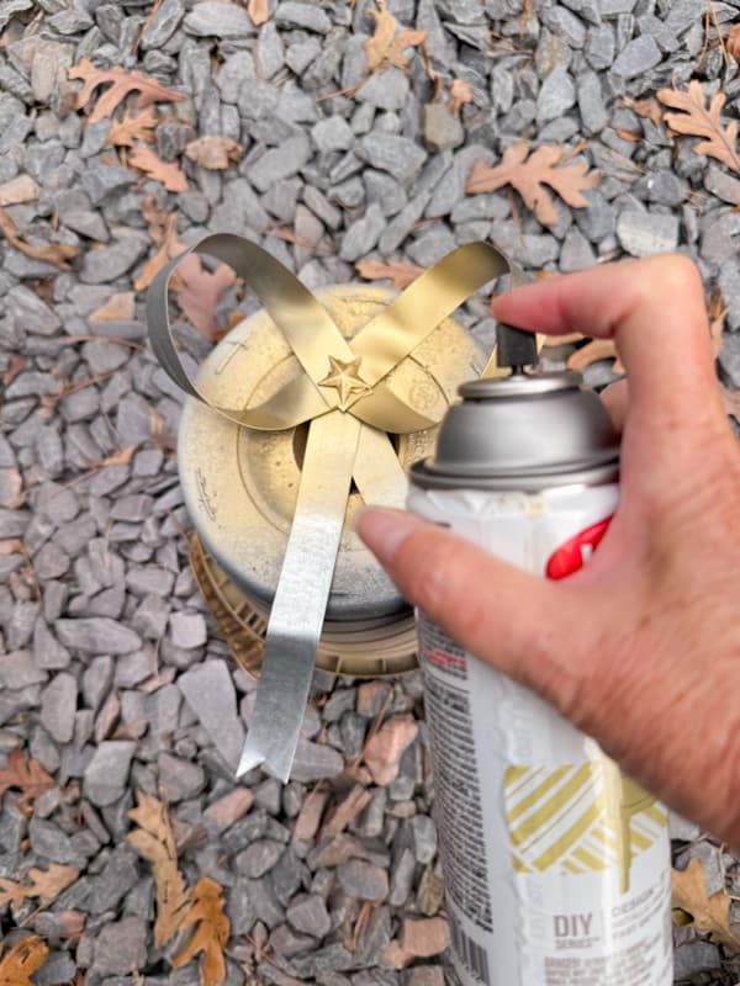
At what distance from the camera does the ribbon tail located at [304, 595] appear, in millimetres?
540mm from the camera.

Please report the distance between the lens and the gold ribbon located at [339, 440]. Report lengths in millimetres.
Depth: 561mm.

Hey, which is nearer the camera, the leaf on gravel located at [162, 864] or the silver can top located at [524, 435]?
the silver can top

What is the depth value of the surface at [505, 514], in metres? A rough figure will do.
Estimated at 0.40m.

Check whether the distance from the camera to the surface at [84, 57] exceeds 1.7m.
No

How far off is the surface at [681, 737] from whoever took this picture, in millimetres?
Around 393mm.

